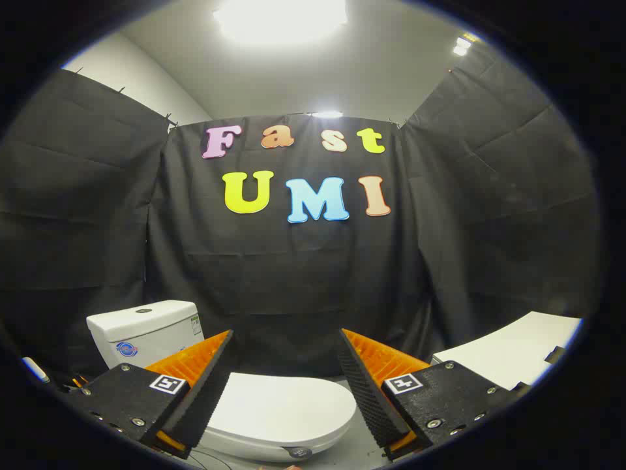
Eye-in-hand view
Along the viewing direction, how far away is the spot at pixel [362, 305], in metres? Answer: 1.059 m.
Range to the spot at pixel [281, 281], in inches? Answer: 41.6 in.
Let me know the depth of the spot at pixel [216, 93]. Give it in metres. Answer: 2.096 m.
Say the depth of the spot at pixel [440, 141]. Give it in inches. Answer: 39.9 in.
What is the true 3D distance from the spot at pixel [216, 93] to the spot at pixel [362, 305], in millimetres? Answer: 3284 mm.
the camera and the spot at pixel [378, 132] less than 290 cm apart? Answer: Yep.
